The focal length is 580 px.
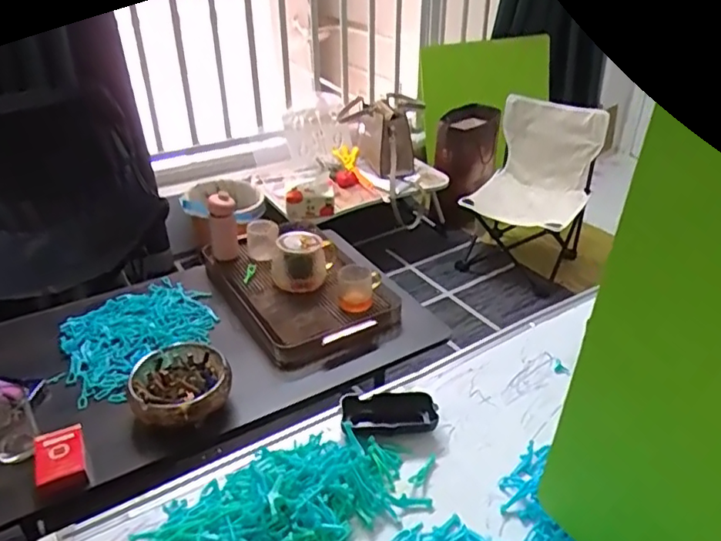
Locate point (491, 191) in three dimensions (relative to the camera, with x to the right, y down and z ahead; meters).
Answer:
(0.434, -0.263, 1.924)

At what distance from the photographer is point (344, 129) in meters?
1.969

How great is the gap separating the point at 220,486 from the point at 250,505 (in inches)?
2.86

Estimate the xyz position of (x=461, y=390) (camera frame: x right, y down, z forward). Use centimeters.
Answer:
(12.6, 15.0, 72.3)

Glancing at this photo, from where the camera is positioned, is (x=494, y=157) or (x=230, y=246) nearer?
(x=230, y=246)

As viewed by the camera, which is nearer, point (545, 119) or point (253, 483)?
point (253, 483)

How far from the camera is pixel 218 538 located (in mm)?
519

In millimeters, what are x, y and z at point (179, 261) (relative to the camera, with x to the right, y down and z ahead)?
(-593, -29, 1899)

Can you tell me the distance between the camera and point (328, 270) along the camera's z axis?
3.577ft

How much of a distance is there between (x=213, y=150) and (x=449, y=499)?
5.095 feet

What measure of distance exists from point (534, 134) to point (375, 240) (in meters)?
0.613

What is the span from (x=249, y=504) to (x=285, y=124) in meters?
1.580

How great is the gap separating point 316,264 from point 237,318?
17.0 centimetres

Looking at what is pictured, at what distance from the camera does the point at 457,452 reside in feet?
2.103

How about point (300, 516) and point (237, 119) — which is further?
point (237, 119)

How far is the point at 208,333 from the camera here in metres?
1.006

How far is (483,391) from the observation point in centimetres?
72.3

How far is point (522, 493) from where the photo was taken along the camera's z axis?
578 millimetres

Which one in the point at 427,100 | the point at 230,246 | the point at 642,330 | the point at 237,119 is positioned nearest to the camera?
the point at 642,330

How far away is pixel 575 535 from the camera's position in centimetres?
52.7

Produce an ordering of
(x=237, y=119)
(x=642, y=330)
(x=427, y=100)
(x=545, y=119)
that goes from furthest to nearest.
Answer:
(x=427, y=100) → (x=237, y=119) → (x=545, y=119) → (x=642, y=330)

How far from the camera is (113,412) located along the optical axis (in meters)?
0.856

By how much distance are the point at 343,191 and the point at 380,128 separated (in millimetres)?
238
